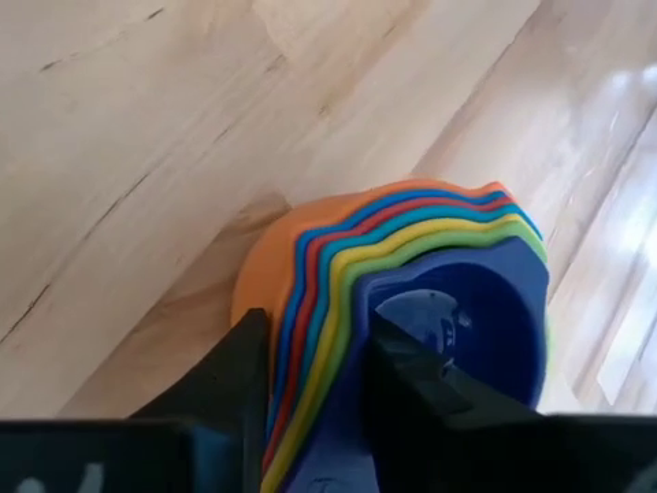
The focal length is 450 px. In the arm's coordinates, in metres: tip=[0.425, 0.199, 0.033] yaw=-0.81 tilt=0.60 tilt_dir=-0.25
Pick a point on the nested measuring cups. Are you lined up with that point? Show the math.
Nested measuring cups: pixel (411, 315)
Where the gripper would land if it went straight down: (227, 296)
Gap right in the picture ≈ 0.018 m
Gap up in the picture ≈ 0.002 m
Picture right, in the arm's axes = (cos(yaw), sin(yaw)) = (cos(-0.81), sin(-0.81)) = (0.689, -0.724)
Picture up, in the arm's axes = (-sin(yaw), cos(yaw)) = (0.724, 0.689)
Move = gap right × picture right + gap up × picture up = 0.018 × (0.689, -0.724) + 0.002 × (0.724, 0.689) = (0.014, -0.012) m
New position = tip + move = (0.425, 0.199) + (0.014, -0.012) = (0.439, 0.187) m
Length of the move = √(0.014² + (-0.012)²) = 0.018 m
Lined up (within 0.02 m)? 0.018 < 0.02, so yes
